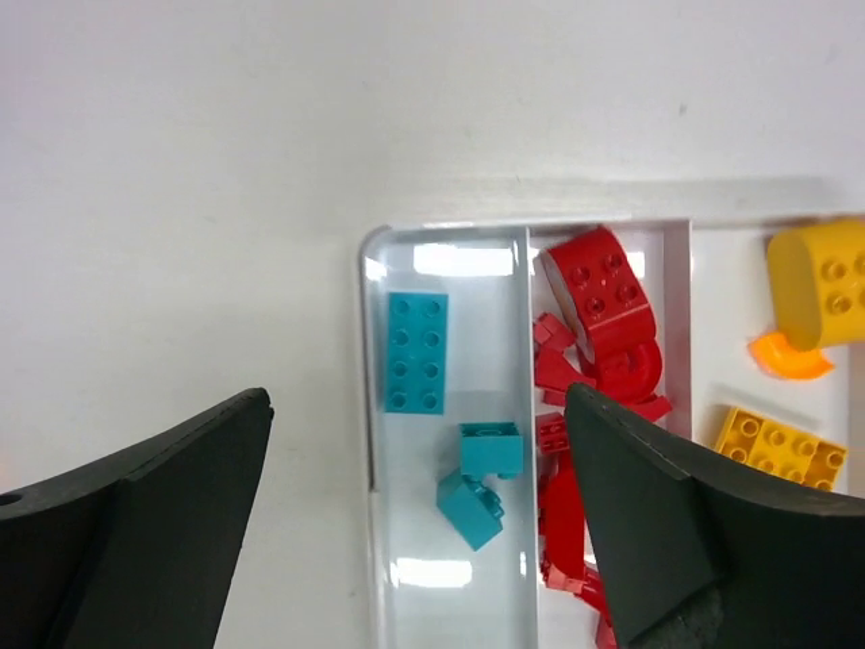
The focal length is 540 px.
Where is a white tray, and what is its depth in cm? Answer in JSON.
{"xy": [449, 595], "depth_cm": 30.7}
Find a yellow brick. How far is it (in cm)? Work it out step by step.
Pixel: (815, 260)
Opposite edges: (816, 225), (816, 348)
Apparent size = 348 - 225 = 123 px
Physical size ≈ 6.1 cm
Depth = focal length × physical size / apparent size = 540 × 6.1 / 123 = 26.8 cm
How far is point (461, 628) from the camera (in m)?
0.308
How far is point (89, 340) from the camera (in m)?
0.308
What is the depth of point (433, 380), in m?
0.276
